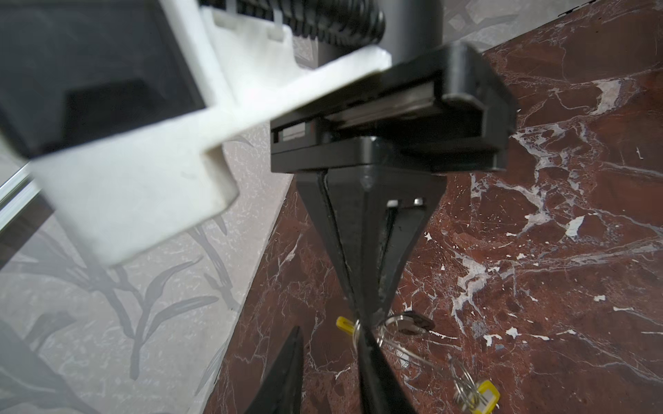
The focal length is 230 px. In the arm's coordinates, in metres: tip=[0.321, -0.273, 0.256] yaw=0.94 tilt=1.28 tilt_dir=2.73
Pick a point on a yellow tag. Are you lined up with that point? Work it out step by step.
Yellow tag: at (484, 394)
Spot straight below the gripper: (465, 394)
Offset right in the picture ≈ 0.016 m
Offset up in the picture ≈ -0.001 m
Picture right, in the arm's axes = (cos(yaw), sin(yaw)) = (cos(0.94), sin(0.94)) = (0.590, 0.808)
Picture up, in the arm's axes = (-sin(yaw), cos(yaw)) = (-0.808, 0.590)
Move = offset right · picture right + offset up · picture up = 0.016 · (0.590, 0.808) + (-0.001) · (-0.808, 0.590) = (0.010, 0.012) m
New position = tip + move = (0.321, -0.273) + (0.010, 0.012) = (0.331, -0.261) m
Length of the move = √(0.010² + 0.012²) = 0.016 m
Lined up (within 0.02 m)? 0.016 < 0.02, so yes
